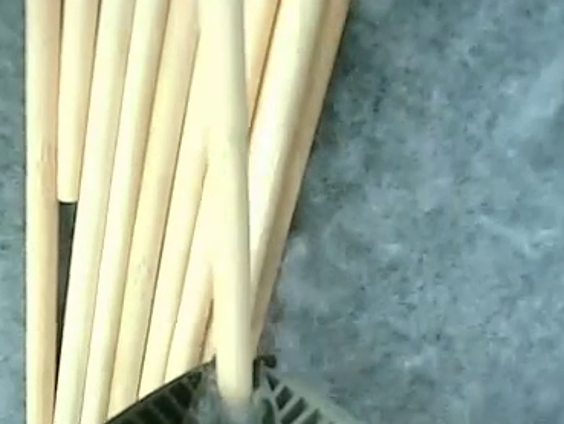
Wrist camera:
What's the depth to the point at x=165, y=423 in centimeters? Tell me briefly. The point at x=165, y=423 appears at a camera distance of 10.8 centimetres.
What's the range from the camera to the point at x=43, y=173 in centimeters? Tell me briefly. The point at x=43, y=173 lies at roughly 12.2 centimetres from the camera.
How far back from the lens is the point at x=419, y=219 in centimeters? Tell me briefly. In camera coordinates, the point at x=419, y=219 has a depth of 12.5 centimetres.
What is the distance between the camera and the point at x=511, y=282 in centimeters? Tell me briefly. The point at x=511, y=282 lies at roughly 12.8 centimetres from the camera.
